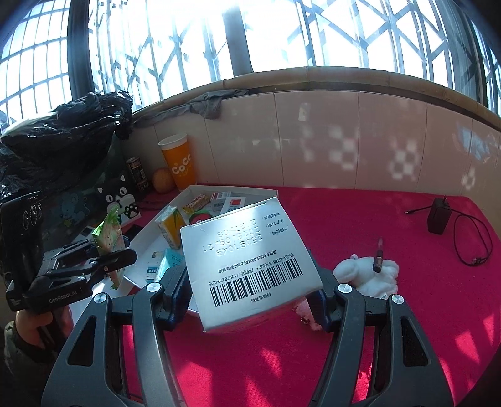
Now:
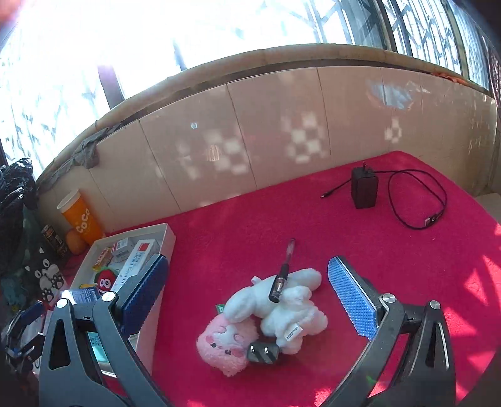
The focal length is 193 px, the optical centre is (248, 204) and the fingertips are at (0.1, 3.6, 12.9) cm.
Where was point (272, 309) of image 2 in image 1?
[370, 279]
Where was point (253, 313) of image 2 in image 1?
[354, 279]
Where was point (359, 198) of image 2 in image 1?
[433, 224]
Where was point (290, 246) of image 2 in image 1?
[380, 240]
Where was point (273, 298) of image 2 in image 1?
[376, 268]
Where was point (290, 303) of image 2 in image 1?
[386, 275]
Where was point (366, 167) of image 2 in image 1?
[445, 200]
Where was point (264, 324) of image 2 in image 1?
[358, 289]
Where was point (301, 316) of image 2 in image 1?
[390, 288]
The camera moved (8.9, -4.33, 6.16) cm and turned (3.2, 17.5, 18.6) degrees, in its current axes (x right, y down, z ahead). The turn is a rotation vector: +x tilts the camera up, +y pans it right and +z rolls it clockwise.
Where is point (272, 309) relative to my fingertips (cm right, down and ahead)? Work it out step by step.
In image 1: (370, 279)
Lens distortion: too large to triangulate
Depth by eye ≈ 17.3 cm
Right of the camera ≈ 2.5 cm
Down from the camera ≈ 10.5 cm
From the fingertips = (right, down, depth) - fingertips = (2.5, 10.5, 17.3) - (0.1, 3.6, 12.9) = (2.4, 6.9, 4.4) cm
Would closing now pinch that exact spot? no
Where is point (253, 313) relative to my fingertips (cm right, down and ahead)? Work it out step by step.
In image 1: (354, 279)
Lens distortion: too large to triangulate
Depth by eye ≈ 18.1 cm
Right of the camera ≈ 0.6 cm
Down from the camera ≈ 11.6 cm
From the fingertips = (right, down, depth) - fingertips = (0.6, 11.6, 18.1) - (0.1, 3.6, 12.9) = (0.5, 8.0, 5.2) cm
Would closing now pinch that exact spot? no
